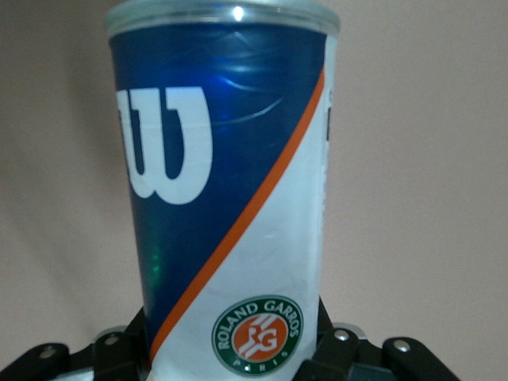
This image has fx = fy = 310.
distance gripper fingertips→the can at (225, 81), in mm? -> 125 mm
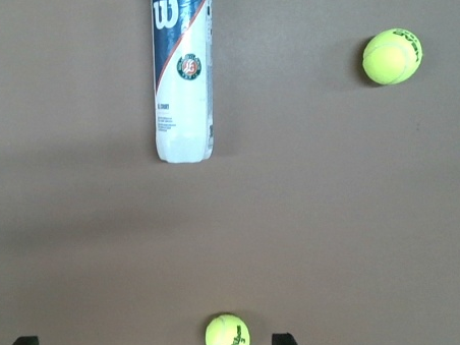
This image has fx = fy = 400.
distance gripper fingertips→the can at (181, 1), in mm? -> 394 mm
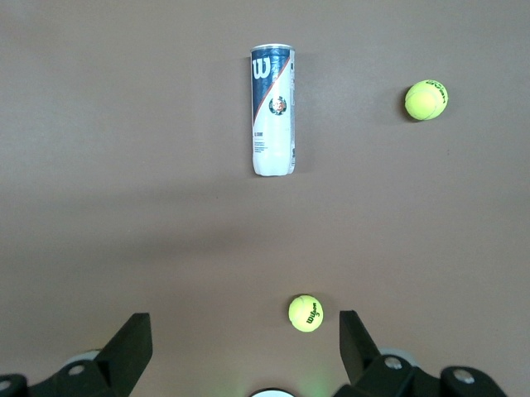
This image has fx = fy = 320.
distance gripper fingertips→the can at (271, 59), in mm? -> 441 mm
